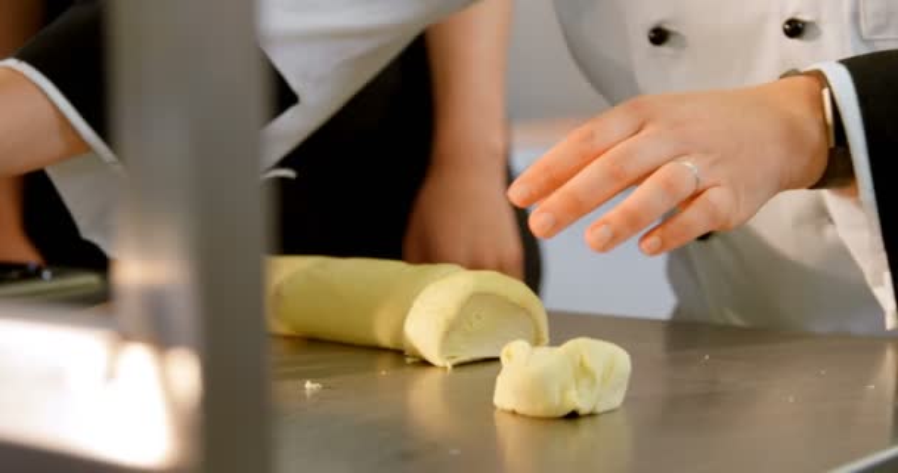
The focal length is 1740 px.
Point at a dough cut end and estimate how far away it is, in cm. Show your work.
Pixel: (561, 379)
Edges: (497, 383), (629, 373)
Size in the image = √((629 − 497)² + (383 − 373)²) = 132 px
Actual size ≈ 7.0 cm
Depth = focal length × actual size ÷ size in the image = 1740 × 7.0 ÷ 132 = 92.3 cm
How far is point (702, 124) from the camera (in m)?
0.995
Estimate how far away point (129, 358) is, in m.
0.570
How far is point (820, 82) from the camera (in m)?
1.047
